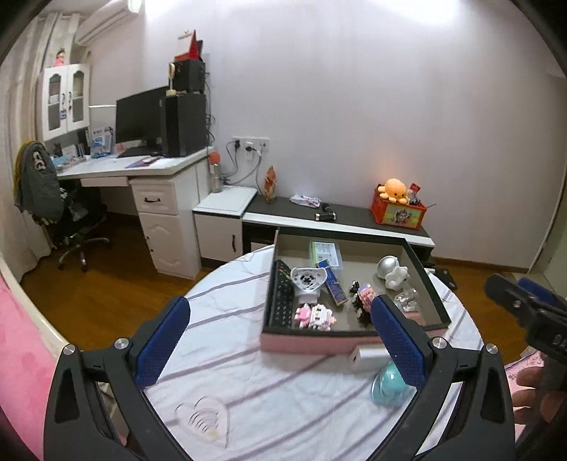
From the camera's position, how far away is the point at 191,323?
285mm

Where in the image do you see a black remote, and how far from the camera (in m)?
[280,298], 0.308 m

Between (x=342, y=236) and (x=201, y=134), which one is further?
(x=201, y=134)

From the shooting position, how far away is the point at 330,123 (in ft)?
3.915

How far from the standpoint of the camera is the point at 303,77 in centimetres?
106.2

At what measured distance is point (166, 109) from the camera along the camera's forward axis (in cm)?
93.2

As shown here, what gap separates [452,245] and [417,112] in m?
1.152

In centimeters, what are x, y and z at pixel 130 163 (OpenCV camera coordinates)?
(-88.5, -41.9, 104.3)

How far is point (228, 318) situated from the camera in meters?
0.303

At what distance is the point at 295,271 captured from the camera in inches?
13.02

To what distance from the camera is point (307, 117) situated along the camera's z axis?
1194 mm

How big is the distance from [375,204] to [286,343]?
129.3cm

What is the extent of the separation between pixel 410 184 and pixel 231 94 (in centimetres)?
134.1

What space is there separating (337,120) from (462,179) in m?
1.071

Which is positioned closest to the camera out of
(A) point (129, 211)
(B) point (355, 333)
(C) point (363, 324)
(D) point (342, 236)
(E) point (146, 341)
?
(E) point (146, 341)

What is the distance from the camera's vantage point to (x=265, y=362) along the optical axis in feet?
0.811

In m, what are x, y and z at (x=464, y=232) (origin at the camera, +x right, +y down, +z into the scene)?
(1.599, -0.007, 1.374)

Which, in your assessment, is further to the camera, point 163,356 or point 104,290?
point 104,290
